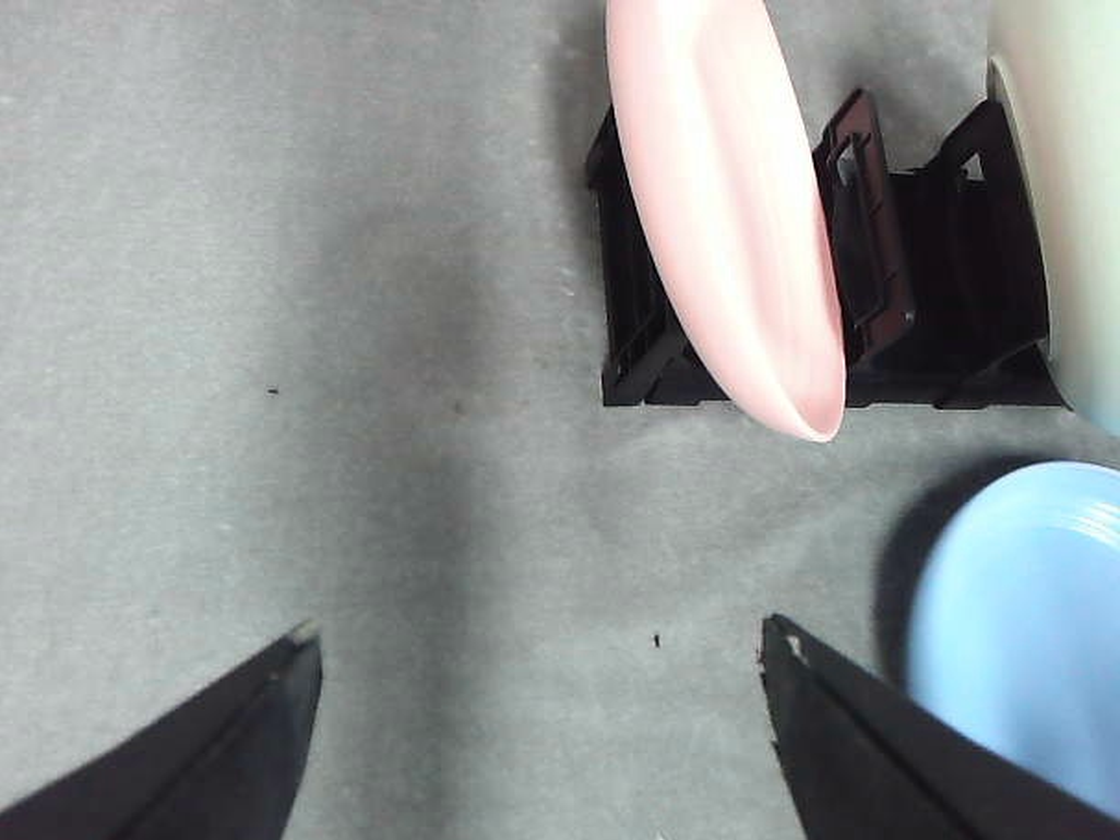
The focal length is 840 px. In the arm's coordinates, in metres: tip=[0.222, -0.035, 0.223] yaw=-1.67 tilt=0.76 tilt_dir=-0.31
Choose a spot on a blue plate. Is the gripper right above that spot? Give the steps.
Blue plate: at (1015, 617)
Where the gripper would land: (444, 726)
Error right in the image ≈ 0.247 m
Error up in the image ≈ 0.046 m
Image right, in the arm's axes = (cos(yaw), sin(yaw)) = (cos(-1.67), sin(-1.67)) = (-0.099, -0.995)
Image up, in the arm's axes = (-sin(yaw), cos(yaw)) = (0.995, -0.099)
Move = error right × image right + error up × image up = 0.247 × (-0.099, -0.995) + 0.046 × (0.995, -0.099) = (0.021, -0.250) m
Target = tip + move = (0.222, -0.035) + (0.021, -0.250) = (0.243, -0.285) m
Length of the move = √(0.021² + (-0.250)²) = 0.251 m
Lined up (within 0.02 m)? 0.251 ≥ 0.02, so no
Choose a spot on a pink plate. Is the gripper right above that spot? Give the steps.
Pink plate: at (737, 257)
Where the gripper would land: (444, 726)
Error right in the image ≈ 0.071 m
Error up in the image ≈ 0.123 m
Image right, in the arm's axes = (cos(yaw), sin(yaw)) = (cos(-1.67), sin(-1.67)) = (-0.099, -0.995)
Image up, in the arm's axes = (-sin(yaw), cos(yaw)) = (0.995, -0.099)
Move = error right × image right + error up × image up = 0.071 × (-0.099, -0.995) + 0.123 × (0.995, -0.099) = (0.115, -0.083) m
Target = tip + move = (0.222, -0.035) + (0.115, -0.083) = (0.337, -0.118) m
Length of the move = √(0.115² + (-0.083)²) = 0.142 m
Lined up (within 0.02 m)? 0.142 ≥ 0.02, so no
